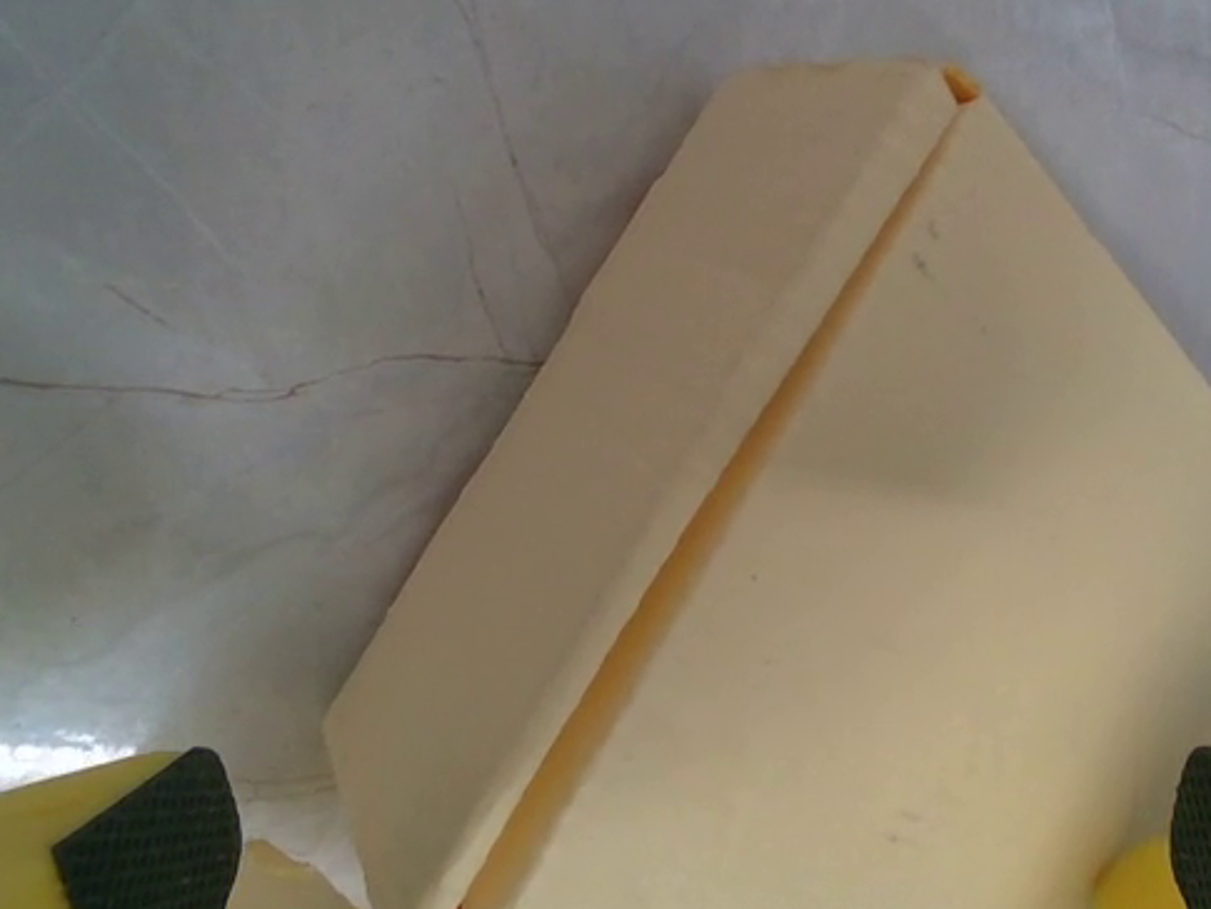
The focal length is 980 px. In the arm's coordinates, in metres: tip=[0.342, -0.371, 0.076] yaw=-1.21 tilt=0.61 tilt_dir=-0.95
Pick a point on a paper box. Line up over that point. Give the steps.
Paper box: pixel (910, 578)
Going straight down, the gripper lands at: (651, 754)
Error right in the picture ≈ 0.035 m
Error up in the picture ≈ 0.010 m
Picture right, in the arm's axes = (cos(yaw), sin(yaw)) = (cos(-1.21), sin(-1.21)) = (0.353, -0.936)
Picture up, in the arm's axes = (-sin(yaw), cos(yaw)) = (0.936, 0.353)
Move = error right · picture right + error up · picture up = 0.035 · (0.353, -0.936) + 0.010 · (0.936, 0.353) = (0.022, -0.029) m
New position = tip + move = (0.342, -0.371) + (0.022, -0.029) = (0.364, -0.400) m
Length of the move = √(0.022² + (-0.029)²) = 0.036 m
Already lined up (within 0.02 m)? 0.036 ≥ 0.02, so no
